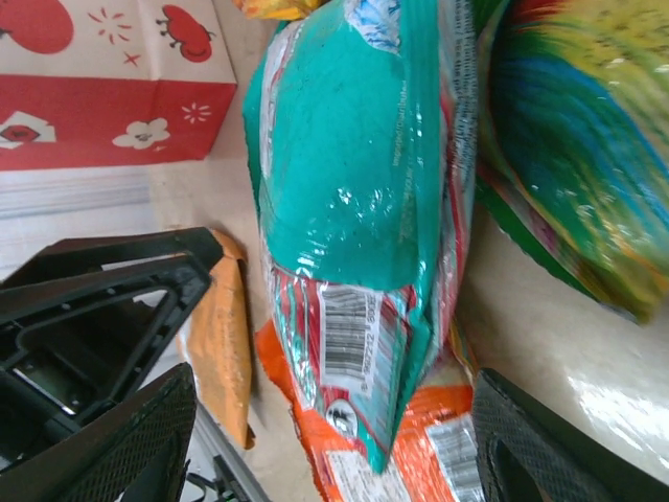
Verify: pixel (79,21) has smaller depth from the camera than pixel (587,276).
no

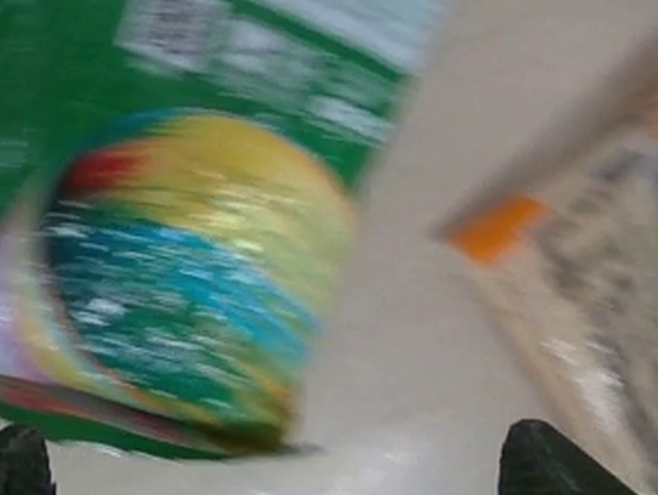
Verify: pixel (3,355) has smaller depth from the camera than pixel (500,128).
yes

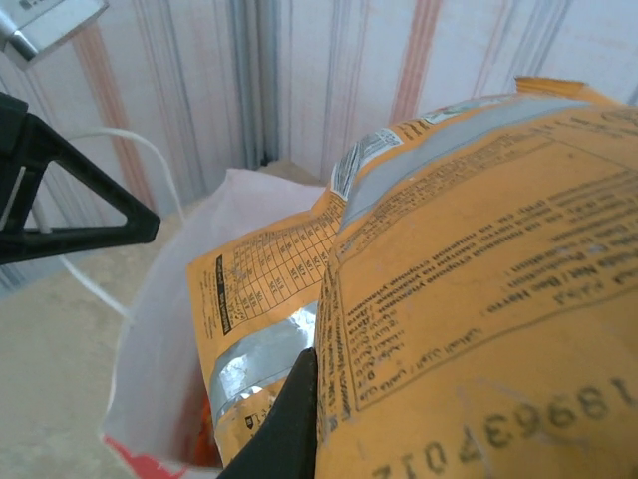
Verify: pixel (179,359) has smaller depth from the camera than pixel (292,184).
yes

